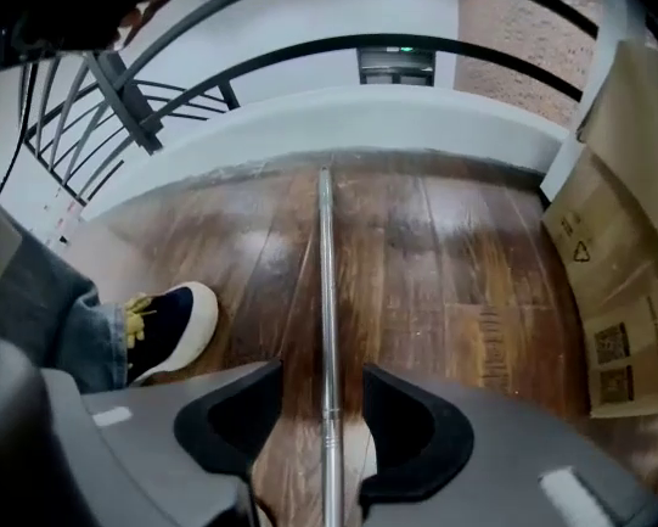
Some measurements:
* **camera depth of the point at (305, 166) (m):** 0.335
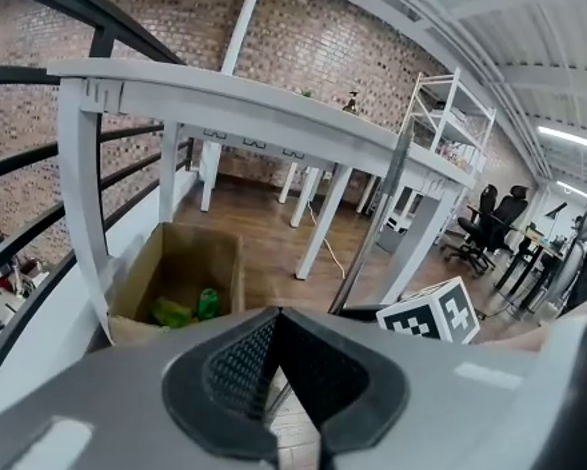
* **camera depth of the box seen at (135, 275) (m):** 0.451
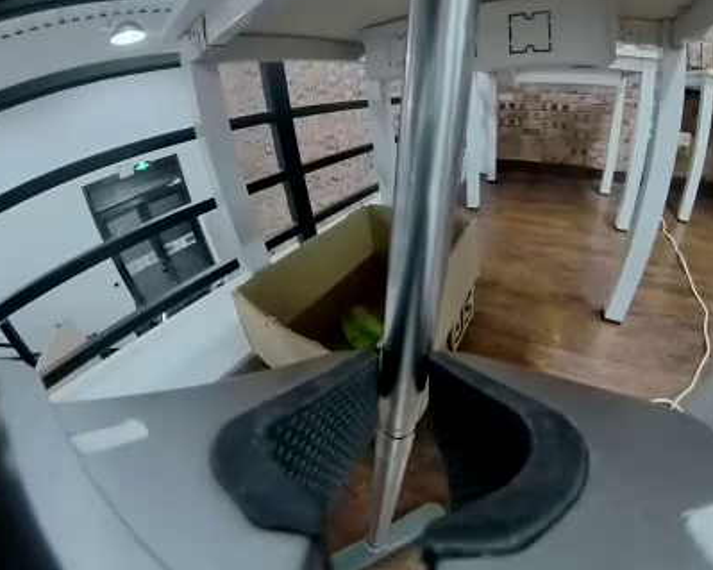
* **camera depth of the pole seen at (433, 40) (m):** 0.053
